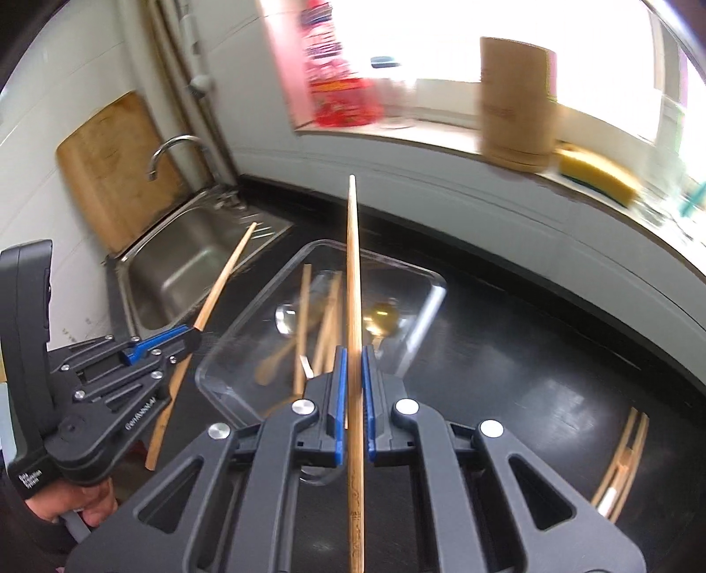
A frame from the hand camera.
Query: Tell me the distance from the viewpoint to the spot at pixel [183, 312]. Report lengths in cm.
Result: About 40 centimeters
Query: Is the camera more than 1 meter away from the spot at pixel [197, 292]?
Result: Nope
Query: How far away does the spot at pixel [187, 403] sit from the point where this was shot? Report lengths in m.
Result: About 0.30 meters
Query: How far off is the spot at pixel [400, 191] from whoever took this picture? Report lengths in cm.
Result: About 37 centimeters
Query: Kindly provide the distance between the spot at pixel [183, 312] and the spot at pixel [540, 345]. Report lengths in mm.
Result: About 544 millimeters
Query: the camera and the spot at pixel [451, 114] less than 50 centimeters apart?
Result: Yep
